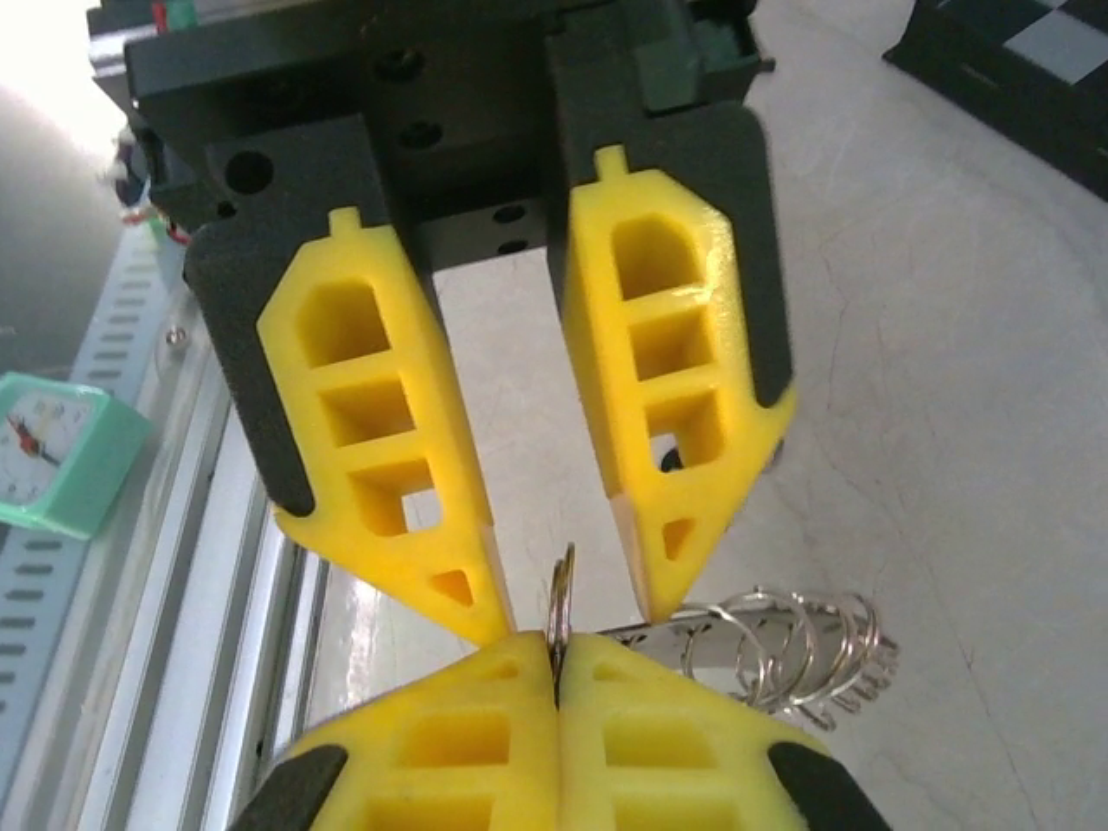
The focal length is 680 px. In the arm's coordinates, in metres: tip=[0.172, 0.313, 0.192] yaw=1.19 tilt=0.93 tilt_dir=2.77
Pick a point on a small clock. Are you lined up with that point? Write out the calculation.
Small clock: pixel (71, 442)
Going straight down, the gripper lands at: (565, 729)
Offset right in the picture ≈ -0.209 m
Offset up in the picture ≈ 0.112 m
Picture right, in the arm's axes = (cos(yaw), sin(yaw)) = (cos(1.19), sin(1.19)) = (0.372, 0.928)
Picture up, in the arm's axes = (-sin(yaw), cos(yaw)) = (-0.928, 0.372)
Move = offset right × picture right + offset up × picture up = -0.209 × (0.372, 0.928) + 0.112 × (-0.928, 0.372) = (-0.182, -0.152) m
Goal = tip + move = (0.172, 0.313) + (-0.182, -0.152) = (-0.010, 0.161) m
Distance to move = √((-0.182)² + (-0.152)²) = 0.237 m
Lined up (within 0.02 m)? 0.237 ≥ 0.02, so no
